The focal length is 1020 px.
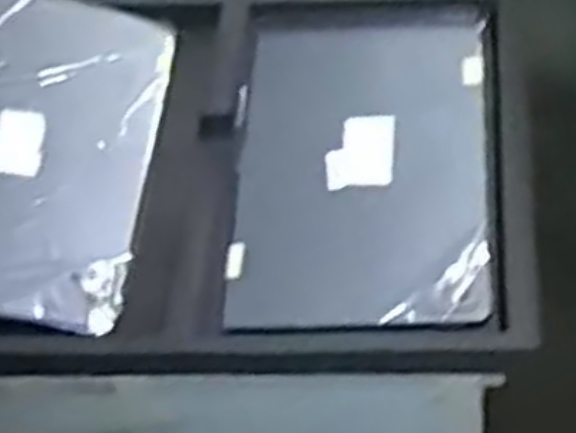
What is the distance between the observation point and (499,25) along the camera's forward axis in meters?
0.717

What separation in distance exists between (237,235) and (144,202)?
7.0 centimetres

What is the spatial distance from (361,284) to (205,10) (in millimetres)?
259

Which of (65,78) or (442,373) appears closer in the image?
(442,373)

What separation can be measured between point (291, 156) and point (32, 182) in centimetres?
16.6

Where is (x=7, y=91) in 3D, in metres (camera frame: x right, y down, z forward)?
(-0.182, -0.083, 0.700)

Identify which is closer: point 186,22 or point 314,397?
point 314,397

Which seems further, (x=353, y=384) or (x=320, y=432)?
(x=320, y=432)

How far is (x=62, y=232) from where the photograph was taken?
2.176ft

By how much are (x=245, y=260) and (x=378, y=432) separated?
6.37 inches

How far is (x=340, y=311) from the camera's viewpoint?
0.621 metres

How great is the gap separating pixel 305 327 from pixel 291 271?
4.1 cm

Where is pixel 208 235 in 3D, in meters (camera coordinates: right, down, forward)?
(-0.050, 0.012, 0.662)

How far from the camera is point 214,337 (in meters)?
0.614

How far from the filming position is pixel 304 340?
24.05 inches

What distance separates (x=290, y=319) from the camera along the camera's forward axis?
626 millimetres

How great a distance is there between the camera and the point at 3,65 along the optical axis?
2.363 ft

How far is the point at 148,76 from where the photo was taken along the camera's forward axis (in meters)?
0.734

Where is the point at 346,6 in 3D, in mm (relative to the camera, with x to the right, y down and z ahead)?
(43, -154, 746)

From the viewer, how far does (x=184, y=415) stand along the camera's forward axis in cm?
70.4
